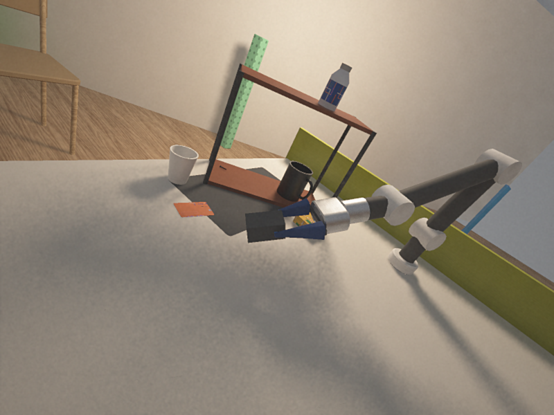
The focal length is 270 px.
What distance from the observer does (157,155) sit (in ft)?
6.884

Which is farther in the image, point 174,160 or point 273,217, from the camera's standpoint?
point 174,160

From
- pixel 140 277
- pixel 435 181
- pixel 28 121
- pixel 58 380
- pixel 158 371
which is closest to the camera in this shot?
pixel 58 380

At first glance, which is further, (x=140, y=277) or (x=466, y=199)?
(x=466, y=199)

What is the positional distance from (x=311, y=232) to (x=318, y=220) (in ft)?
0.140

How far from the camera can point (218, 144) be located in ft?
2.347

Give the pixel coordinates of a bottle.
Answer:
(336,88)

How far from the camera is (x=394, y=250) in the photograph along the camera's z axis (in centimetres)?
85.1

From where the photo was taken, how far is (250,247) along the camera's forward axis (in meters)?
0.629

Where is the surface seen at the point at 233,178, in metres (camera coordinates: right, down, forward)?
(-0.139, -0.091, 0.849)

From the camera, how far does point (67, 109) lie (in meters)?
2.103

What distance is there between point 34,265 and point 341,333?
0.524 m

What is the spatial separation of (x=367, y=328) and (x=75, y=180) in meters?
0.695

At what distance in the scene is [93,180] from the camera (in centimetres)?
59.6

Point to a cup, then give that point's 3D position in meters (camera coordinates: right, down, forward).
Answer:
(181,164), at (-0.242, -0.109, 0.679)

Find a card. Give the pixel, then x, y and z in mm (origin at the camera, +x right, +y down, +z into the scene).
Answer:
[193, 209], at (-204, 4, 656)

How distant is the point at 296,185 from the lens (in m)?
0.856

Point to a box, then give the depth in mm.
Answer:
(264, 225), 541 mm

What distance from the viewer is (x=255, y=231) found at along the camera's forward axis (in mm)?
542

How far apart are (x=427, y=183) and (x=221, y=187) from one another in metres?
0.543

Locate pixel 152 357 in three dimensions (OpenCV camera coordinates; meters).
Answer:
(-0.166, 0.201, 0.358)
